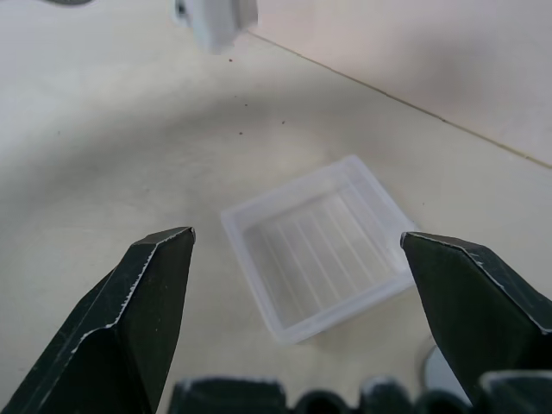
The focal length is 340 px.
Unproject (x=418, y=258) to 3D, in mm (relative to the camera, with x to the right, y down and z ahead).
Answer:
(41, 15, 95)

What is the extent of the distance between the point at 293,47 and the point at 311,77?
0.045 meters

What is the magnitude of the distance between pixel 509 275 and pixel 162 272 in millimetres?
73

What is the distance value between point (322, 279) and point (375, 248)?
42mm

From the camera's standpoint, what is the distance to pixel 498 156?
24.6cm

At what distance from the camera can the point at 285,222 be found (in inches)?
9.50

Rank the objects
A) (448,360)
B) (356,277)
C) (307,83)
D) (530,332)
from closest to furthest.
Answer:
(530,332), (448,360), (356,277), (307,83)

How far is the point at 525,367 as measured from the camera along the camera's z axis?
2.38 inches

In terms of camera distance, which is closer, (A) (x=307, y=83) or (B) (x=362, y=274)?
(B) (x=362, y=274)

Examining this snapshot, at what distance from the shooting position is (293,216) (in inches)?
9.56

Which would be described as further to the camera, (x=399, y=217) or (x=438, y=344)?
(x=399, y=217)

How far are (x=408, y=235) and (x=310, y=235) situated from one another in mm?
135

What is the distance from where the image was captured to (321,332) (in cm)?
19.2

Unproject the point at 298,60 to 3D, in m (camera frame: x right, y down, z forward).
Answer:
(0.027, -0.139, 0.326)

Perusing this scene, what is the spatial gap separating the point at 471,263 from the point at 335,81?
0.264 m

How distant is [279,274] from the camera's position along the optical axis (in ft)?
0.719

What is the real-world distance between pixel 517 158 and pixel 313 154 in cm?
14.7

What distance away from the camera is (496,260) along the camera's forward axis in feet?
0.236

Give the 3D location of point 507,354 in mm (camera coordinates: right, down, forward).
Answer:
(45, 28, 63)

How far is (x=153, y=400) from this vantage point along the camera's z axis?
6.8 centimetres

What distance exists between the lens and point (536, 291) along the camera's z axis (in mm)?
65

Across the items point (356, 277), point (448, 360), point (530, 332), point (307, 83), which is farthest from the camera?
point (307, 83)

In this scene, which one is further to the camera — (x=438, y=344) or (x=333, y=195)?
(x=333, y=195)
